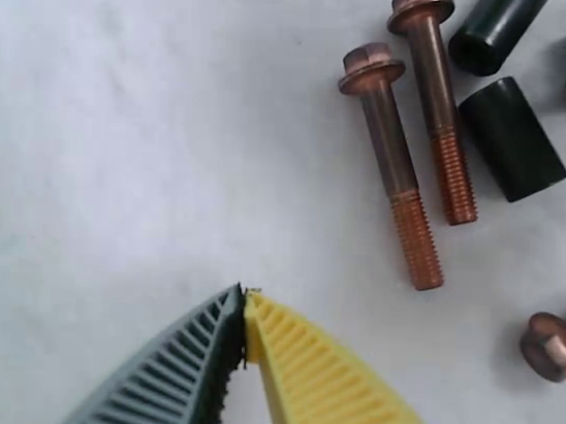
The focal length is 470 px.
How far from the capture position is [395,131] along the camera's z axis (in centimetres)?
15.1

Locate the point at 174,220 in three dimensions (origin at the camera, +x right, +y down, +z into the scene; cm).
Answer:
(-3.8, 0.3, 16.0)

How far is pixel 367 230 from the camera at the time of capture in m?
0.154

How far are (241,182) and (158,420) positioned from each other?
0.303 feet

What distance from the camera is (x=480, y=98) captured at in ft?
0.483

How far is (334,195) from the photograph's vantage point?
0.514ft

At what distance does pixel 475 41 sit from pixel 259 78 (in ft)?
0.234

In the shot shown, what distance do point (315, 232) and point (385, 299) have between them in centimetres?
3.1

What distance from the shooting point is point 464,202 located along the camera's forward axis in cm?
14.8

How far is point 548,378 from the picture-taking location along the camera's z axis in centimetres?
13.8

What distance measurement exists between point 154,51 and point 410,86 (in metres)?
0.092

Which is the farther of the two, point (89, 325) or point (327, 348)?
point (89, 325)

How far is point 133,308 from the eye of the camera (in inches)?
6.15

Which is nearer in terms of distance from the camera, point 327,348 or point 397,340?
point 327,348

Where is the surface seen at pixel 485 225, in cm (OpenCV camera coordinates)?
(6.6, 0.4, 15.3)

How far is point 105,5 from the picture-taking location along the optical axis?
175 mm

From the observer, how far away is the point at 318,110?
0.163 meters

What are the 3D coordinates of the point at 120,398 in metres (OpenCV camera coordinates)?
(-0.030, 0.034, 0.085)

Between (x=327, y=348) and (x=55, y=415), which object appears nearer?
(x=327, y=348)

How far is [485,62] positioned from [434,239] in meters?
0.059
